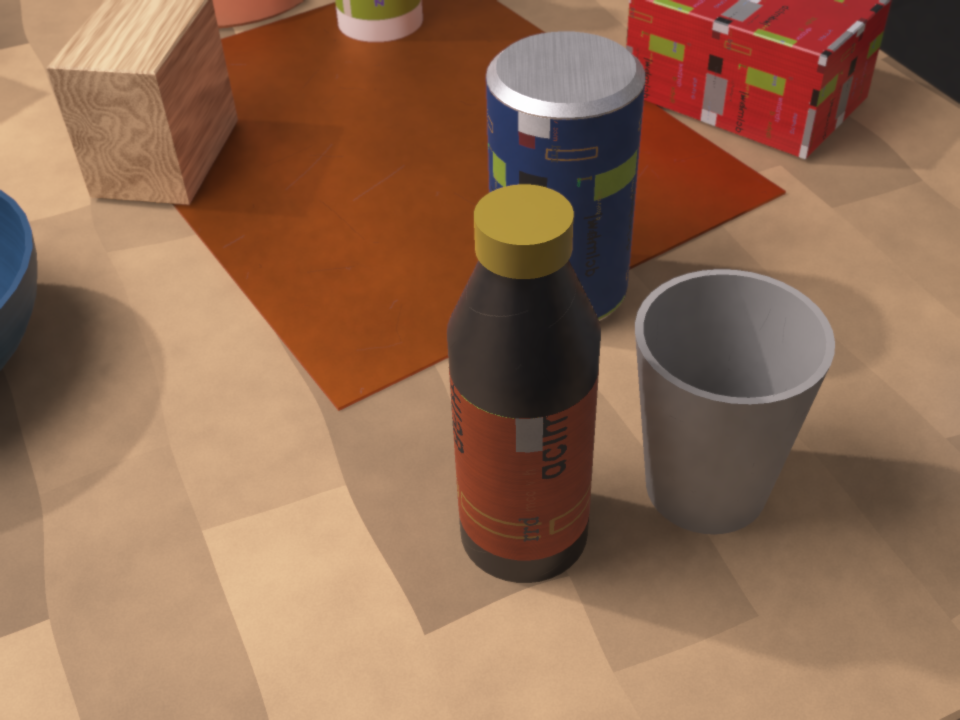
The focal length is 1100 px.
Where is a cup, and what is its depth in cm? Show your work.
Position in the image: (731, 355)
Opposite edges: (655, 507), (763, 275)
Apparent span = sqrt((763 - 655)^2 + (507 - 275)^2) = 256 px
True span ≈ 10.1 cm
Distance from the camera = focal length * true span / apparent span = 1100 * 10.1 / 256 = 43.4 cm
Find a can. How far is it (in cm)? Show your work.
Position in the image: (573, 143)
Opposite edges: (489, 167), (636, 180)
Apparent span = sqrt((636 - 489)^2 + (180 - 167)^2) = 148 px
True span ≈ 6.3 cm
Distance from the camera = focal length * true span / apparent span = 1100 * 6.3 / 148 = 46.8 cm
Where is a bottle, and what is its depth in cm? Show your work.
Position in the image: (524, 389)
Opposite edges: (450, 383), (597, 383)
Apparent span = 597 - 450 = 147 px
True span ≈ 4.9 cm
Distance from the camera = focal length * true span / apparent span = 1100 * 4.9 / 147 = 36.7 cm
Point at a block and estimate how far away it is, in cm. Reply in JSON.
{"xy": [145, 98], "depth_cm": 55.5}
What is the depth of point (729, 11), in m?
0.606
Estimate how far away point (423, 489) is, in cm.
45.8
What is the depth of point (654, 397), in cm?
39.4
